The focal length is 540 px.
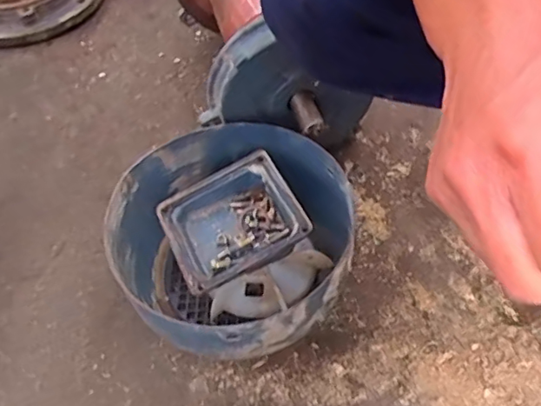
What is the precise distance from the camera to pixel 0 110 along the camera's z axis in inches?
28.95

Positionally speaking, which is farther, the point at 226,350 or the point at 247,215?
the point at 247,215

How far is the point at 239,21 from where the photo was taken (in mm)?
590

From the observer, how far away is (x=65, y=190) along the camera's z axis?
0.64 m

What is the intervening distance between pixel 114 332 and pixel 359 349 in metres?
0.24

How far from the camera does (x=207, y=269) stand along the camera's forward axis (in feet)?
1.67

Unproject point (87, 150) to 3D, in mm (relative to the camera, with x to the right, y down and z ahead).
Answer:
(-221, -63, 675)

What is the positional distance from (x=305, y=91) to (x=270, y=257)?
6.75 inches

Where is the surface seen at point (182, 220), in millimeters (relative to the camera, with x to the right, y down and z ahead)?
(-86, 18, 545)

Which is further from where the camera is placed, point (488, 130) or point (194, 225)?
point (194, 225)

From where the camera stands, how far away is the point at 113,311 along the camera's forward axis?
544 millimetres

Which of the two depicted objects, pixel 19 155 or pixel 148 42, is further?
pixel 148 42

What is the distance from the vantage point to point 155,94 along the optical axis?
0.73m

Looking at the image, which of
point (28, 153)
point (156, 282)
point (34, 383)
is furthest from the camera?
point (28, 153)

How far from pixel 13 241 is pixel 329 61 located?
43.0 cm

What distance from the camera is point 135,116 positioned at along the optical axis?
708 millimetres

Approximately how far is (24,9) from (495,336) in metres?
0.77

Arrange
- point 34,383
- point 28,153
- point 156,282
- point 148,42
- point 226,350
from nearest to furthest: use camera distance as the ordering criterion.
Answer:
point 226,350 < point 34,383 < point 156,282 < point 28,153 < point 148,42

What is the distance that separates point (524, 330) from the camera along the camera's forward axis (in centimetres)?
48.9

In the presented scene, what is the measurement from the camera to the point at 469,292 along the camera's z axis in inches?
20.45

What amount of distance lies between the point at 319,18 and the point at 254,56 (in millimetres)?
181

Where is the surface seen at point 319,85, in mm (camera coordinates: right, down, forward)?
(51, -121, 560)

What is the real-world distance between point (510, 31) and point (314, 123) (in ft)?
1.12
